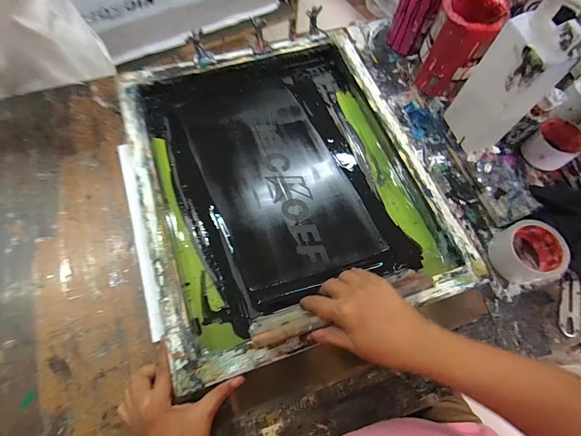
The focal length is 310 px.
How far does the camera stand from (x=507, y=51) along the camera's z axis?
45.8 centimetres

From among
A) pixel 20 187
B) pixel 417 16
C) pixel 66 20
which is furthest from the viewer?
pixel 66 20

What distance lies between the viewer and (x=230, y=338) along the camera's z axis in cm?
44.3

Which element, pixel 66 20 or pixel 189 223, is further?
pixel 66 20

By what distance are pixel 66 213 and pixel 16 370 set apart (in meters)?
0.24

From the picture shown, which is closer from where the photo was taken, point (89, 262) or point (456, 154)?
point (89, 262)

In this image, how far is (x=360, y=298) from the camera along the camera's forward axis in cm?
34.8

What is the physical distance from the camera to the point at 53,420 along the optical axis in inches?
16.16

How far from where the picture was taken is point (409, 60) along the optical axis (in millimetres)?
674

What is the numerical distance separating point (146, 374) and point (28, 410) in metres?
0.18

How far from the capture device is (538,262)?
51.6 cm

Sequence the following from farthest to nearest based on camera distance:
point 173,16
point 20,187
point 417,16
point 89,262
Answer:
point 173,16
point 417,16
point 20,187
point 89,262

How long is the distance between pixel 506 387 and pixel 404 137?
0.40 m

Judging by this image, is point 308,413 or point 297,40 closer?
point 308,413

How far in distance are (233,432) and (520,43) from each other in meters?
0.66

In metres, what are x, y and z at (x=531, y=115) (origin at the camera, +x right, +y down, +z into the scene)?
(0.407, -0.171, 0.533)

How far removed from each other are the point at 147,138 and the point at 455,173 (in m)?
0.55

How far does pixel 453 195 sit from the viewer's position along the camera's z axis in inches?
22.30

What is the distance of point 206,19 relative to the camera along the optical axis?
1.34 metres

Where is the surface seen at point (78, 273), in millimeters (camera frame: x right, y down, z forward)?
(-334, 87, 494)

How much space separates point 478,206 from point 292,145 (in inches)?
13.80

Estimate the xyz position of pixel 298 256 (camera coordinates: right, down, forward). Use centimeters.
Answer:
(1.2, 6.2, 50.1)

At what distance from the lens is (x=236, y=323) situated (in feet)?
1.49
